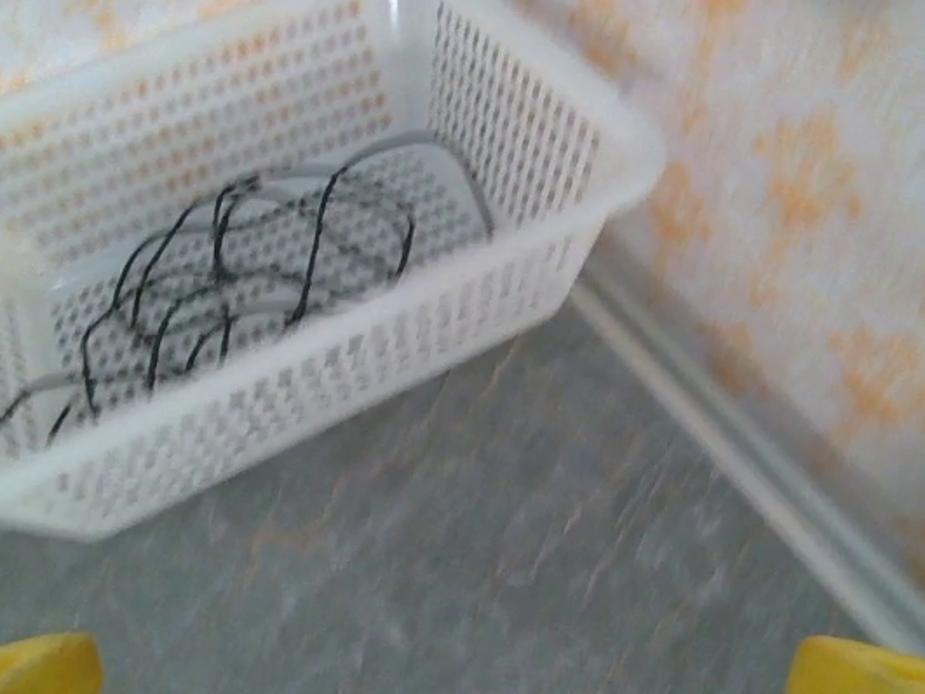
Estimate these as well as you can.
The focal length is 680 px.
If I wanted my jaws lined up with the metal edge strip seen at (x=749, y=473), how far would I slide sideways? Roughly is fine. Right 0.14m.
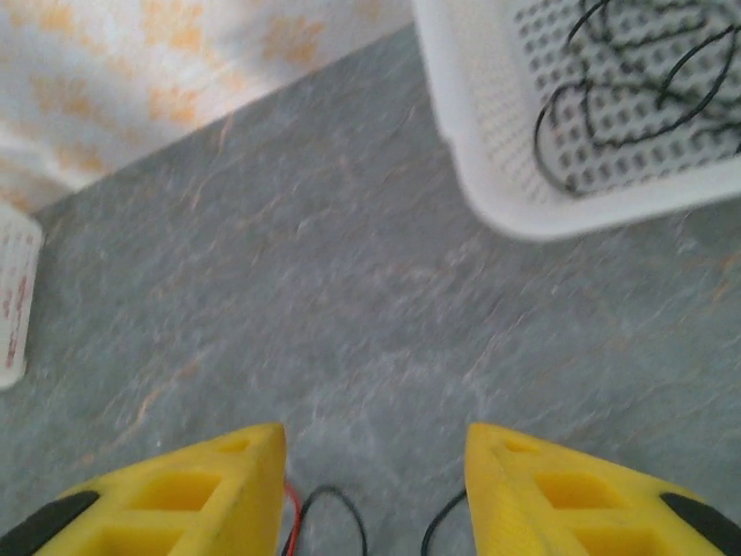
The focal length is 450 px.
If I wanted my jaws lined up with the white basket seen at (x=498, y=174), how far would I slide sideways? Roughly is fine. Right 0.06m.
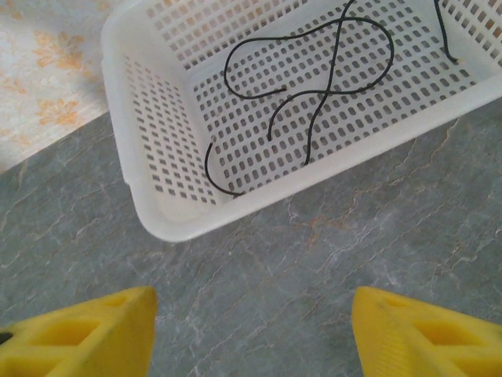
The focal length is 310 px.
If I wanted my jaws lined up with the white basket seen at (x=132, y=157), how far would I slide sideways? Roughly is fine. Left 0.10m.
